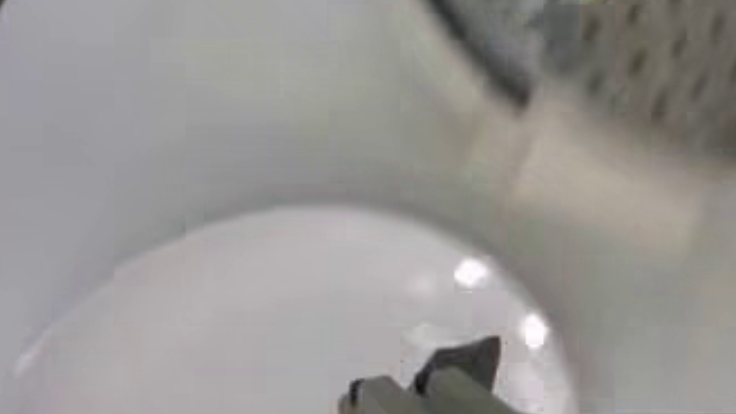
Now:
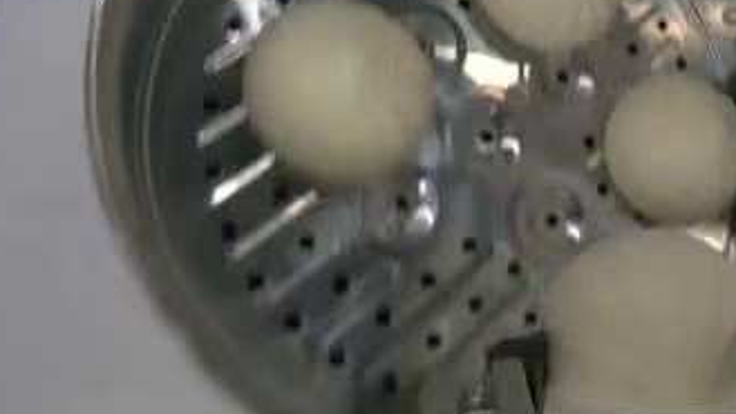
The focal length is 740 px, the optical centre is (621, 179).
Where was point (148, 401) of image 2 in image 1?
[284, 49]
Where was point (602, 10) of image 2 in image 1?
out of view
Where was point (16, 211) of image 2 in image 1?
out of view
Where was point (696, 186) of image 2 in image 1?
out of view
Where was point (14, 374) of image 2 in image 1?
out of view
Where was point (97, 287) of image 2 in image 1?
out of view
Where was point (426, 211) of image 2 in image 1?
out of view
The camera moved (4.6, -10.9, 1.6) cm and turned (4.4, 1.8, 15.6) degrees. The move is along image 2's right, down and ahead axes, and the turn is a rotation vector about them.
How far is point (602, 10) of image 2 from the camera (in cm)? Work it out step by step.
In image 1: out of view, so can't triangulate
Depth ≈ 35.6 cm
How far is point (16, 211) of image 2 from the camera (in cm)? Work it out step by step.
In image 1: out of view, so can't triangulate
Depth ≈ 39.1 cm
